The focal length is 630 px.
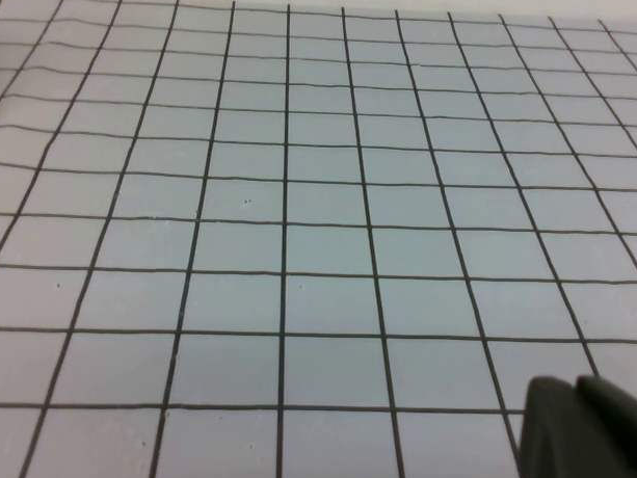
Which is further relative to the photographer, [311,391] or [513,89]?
[513,89]

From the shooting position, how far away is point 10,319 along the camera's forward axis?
1.159 ft

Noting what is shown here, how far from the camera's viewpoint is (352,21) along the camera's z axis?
0.67 m

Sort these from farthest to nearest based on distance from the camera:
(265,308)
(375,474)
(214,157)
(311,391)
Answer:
(214,157), (265,308), (311,391), (375,474)

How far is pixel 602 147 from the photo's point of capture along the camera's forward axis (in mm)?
541

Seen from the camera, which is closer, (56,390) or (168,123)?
(56,390)

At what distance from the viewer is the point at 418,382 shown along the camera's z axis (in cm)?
34.7

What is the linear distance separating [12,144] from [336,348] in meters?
0.29

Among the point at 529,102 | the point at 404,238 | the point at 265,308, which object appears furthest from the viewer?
the point at 529,102

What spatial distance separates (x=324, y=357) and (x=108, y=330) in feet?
0.40

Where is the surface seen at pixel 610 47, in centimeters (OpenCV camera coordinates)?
(31.3, -20.6, 68.7)

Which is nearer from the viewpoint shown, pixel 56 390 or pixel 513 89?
pixel 56 390

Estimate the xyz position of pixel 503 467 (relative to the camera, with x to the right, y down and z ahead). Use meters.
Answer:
(0.093, 0.115, 0.317)

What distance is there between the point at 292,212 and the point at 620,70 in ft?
1.36

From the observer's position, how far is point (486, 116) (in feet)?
1.83

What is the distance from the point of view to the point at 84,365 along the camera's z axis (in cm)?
33.6

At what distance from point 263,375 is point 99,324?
98 mm

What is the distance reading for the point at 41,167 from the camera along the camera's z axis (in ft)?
1.48

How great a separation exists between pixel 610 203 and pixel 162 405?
1.184 feet

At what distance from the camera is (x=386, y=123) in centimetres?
53.6

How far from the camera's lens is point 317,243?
1.377 ft

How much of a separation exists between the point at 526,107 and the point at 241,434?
0.41 metres

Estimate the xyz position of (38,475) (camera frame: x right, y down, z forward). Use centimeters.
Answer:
(-13.0, 11.0, 29.3)
